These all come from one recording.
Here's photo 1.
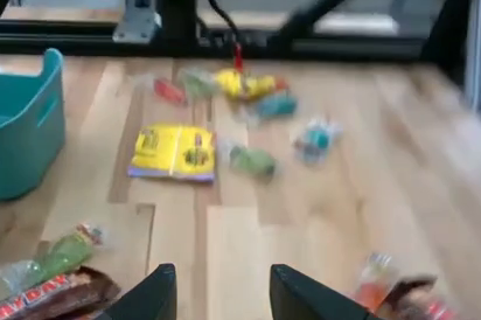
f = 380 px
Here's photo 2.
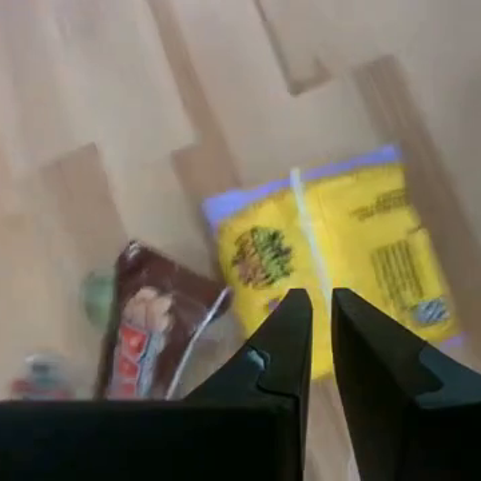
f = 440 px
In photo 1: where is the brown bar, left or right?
left
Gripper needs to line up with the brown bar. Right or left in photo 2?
left
